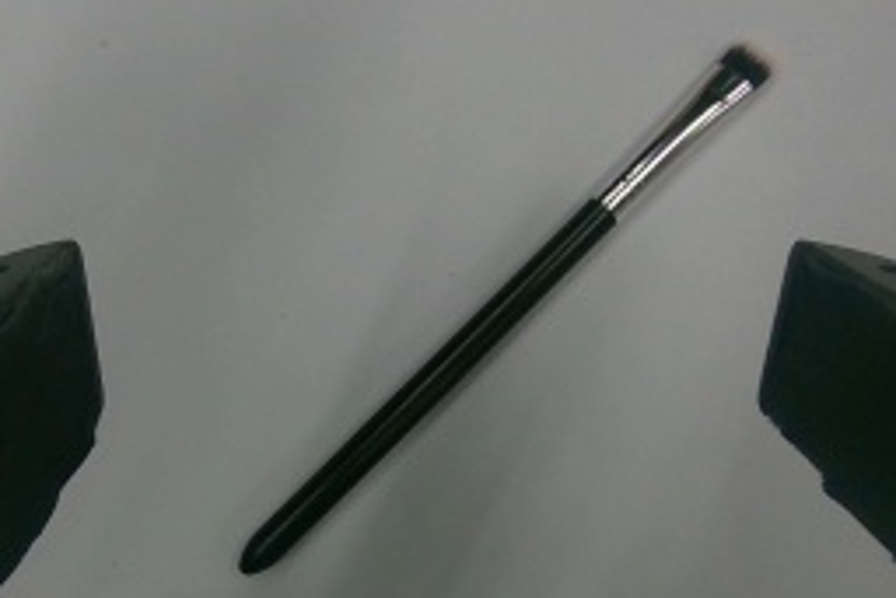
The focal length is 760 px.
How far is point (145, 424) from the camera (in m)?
0.162
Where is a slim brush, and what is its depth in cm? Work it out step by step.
Location: (495, 319)
Edges: (242, 570), (757, 56)
Size in pixels = √((757 - 242)² + (570 - 56)²) = 728 px
Actual size ≈ 15.5 cm
Depth = focal length × actual size / size in pixels = 760 × 15.5 / 728 = 16.2 cm
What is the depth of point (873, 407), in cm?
7.9
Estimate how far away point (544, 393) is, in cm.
15.9
